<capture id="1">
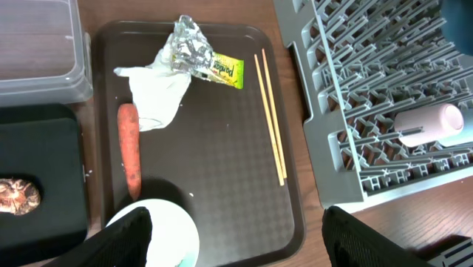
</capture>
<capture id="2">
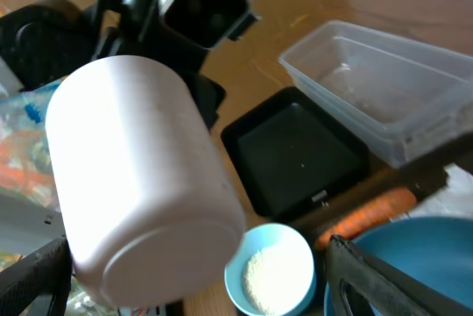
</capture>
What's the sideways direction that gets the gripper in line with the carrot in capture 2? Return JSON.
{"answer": "right"}

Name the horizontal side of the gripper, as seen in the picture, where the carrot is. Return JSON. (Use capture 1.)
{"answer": "left"}

